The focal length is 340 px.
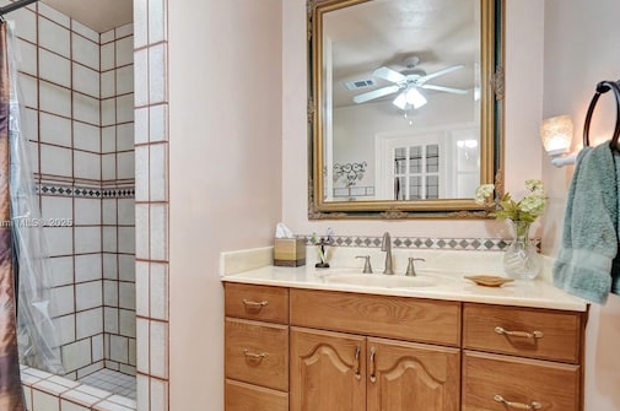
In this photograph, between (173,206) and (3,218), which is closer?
(173,206)

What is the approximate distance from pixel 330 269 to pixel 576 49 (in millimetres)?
1273

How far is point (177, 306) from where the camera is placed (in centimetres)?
120

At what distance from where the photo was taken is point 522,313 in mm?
1013

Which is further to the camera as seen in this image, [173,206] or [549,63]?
[549,63]

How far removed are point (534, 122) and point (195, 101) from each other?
142cm

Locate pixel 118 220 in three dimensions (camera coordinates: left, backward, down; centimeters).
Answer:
(122, -214, 10)

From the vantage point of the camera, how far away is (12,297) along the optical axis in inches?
55.7

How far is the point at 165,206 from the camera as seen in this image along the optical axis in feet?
3.85

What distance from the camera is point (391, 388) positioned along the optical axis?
45.7 inches

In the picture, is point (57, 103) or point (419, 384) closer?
point (419, 384)

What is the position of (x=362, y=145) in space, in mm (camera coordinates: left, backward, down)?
(-276, -1790, -311)

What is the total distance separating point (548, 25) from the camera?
1438 millimetres

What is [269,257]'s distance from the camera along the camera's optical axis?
1774 mm

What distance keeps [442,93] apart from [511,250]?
0.78 meters

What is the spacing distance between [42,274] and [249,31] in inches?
58.8

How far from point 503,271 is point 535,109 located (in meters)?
0.71

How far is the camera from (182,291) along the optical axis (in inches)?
47.9

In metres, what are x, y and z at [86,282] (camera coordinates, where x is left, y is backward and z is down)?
(1.39, -2.06, 0.48)

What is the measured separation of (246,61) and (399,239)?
44.8 inches

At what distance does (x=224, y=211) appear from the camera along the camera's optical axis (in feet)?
4.80

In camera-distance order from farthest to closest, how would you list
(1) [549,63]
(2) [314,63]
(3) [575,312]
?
(2) [314,63] → (1) [549,63] → (3) [575,312]

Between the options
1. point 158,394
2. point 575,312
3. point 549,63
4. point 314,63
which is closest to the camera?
point 575,312
